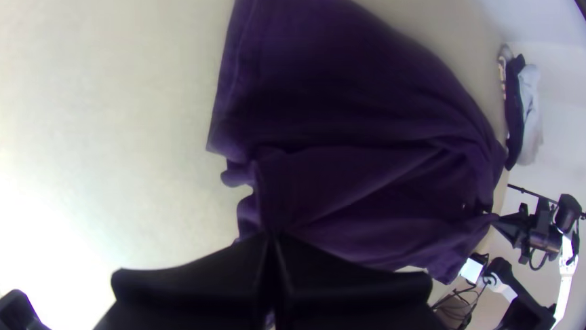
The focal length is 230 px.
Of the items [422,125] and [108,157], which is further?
[422,125]

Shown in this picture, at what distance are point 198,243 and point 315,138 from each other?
12.3 cm

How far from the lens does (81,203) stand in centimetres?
12.0

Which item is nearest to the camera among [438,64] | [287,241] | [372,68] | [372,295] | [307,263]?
[372,295]

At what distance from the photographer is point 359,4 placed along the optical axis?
0.188 meters

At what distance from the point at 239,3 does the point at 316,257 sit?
17.1 centimetres

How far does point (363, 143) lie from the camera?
0.198 meters

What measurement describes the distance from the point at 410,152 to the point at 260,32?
175 mm

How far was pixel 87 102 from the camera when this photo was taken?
112 millimetres

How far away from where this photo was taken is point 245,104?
0.512 ft

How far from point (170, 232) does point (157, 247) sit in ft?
0.061

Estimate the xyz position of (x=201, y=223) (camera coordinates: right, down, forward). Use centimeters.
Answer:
(-6.9, 4.5, 16.4)

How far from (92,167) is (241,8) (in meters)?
0.158

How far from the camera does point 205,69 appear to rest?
5.75 inches

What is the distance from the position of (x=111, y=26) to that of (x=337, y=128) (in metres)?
0.195

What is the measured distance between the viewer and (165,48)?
130 millimetres

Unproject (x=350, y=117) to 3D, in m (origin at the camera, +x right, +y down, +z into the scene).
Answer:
(0.049, -0.040, 0.191)

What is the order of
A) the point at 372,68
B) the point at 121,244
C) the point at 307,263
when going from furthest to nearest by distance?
1. the point at 372,68
2. the point at 121,244
3. the point at 307,263

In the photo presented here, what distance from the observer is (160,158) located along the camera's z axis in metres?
0.144

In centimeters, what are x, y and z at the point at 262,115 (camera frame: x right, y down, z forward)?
(-2.1, -3.5, 16.3)

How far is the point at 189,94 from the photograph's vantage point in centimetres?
14.5

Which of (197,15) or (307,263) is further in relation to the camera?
(197,15)
